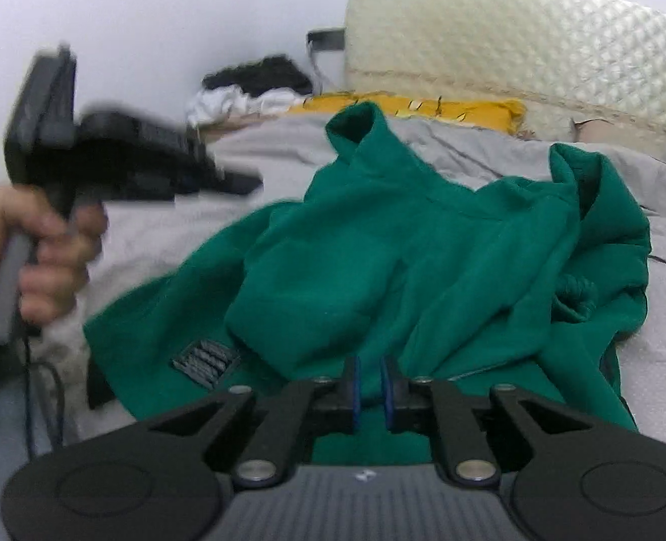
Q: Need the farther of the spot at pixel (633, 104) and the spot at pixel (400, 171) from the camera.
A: When the spot at pixel (633, 104) and the spot at pixel (400, 171) are compared by camera distance, the farther is the spot at pixel (633, 104).
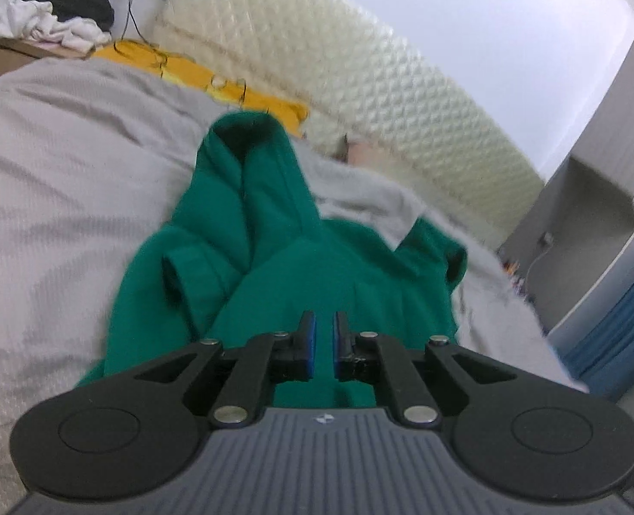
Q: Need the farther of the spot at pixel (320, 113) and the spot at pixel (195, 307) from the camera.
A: When the spot at pixel (320, 113) and the spot at pixel (195, 307) are compared by camera distance, the farther is the spot at pixel (320, 113).
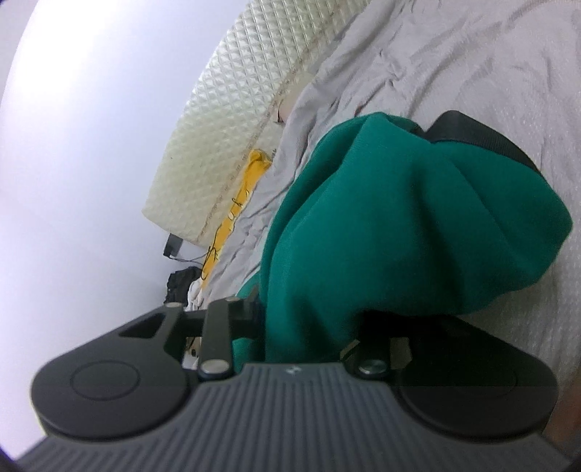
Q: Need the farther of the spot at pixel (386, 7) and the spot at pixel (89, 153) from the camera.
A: When the spot at pixel (386, 7) and the spot at pixel (89, 153) are compared by camera distance, the farther is the spot at pixel (89, 153).
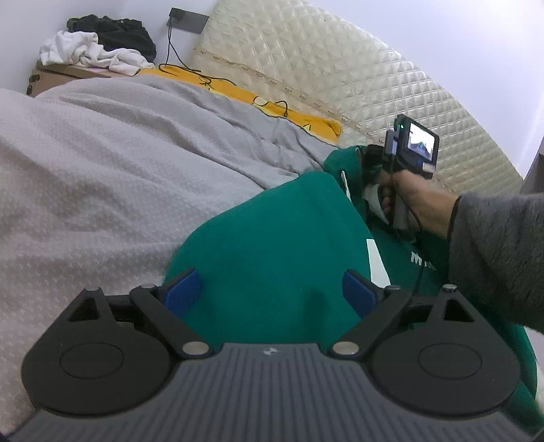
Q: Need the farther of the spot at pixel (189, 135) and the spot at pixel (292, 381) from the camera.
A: When the spot at pixel (189, 135) and the spot at pixel (292, 381) are compared by camera distance, the farther is the spot at pixel (189, 135).
